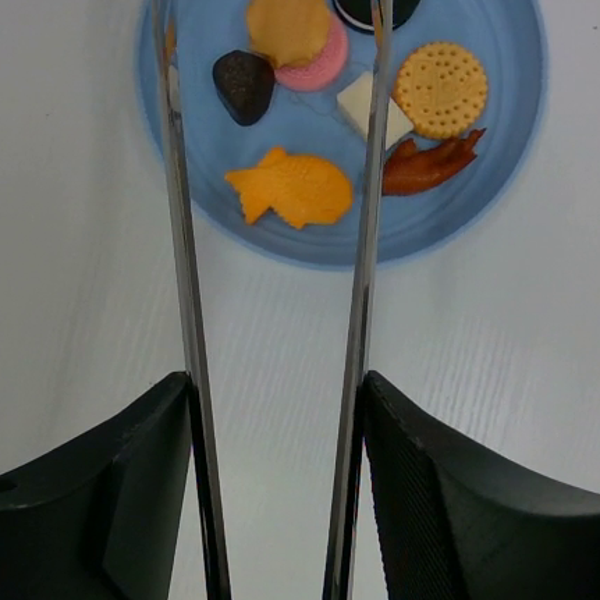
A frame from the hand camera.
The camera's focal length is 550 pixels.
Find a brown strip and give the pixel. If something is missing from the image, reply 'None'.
column 429, row 162

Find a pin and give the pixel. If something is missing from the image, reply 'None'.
None

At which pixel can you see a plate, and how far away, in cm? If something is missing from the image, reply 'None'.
column 501, row 162, 27.2 cm

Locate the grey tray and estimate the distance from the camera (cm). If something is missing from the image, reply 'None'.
None

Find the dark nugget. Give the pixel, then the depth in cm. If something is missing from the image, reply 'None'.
column 241, row 84, 26.2 cm

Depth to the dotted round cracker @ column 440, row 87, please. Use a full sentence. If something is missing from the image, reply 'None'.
Looking through the camera, the dotted round cracker @ column 440, row 87 is about 27.2 cm away.

